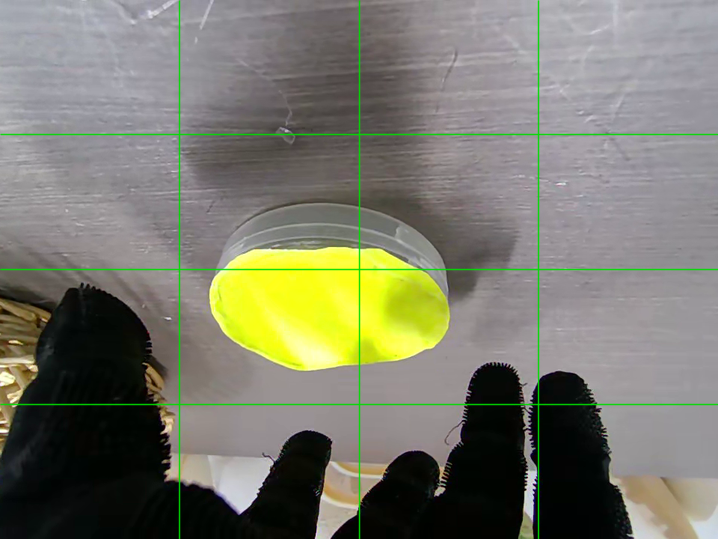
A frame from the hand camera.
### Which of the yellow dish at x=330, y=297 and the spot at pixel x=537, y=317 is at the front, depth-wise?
the yellow dish at x=330, y=297

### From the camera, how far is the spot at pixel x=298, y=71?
95 mm

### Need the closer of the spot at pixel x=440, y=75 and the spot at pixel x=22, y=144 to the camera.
the spot at pixel x=440, y=75

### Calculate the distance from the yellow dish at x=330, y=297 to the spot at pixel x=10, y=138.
105 mm

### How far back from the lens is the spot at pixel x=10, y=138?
114 mm

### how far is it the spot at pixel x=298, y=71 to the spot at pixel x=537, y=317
144 mm

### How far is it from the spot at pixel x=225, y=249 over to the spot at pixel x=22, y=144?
64 mm

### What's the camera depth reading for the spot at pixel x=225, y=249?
145 mm

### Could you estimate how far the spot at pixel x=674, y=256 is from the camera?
144 mm

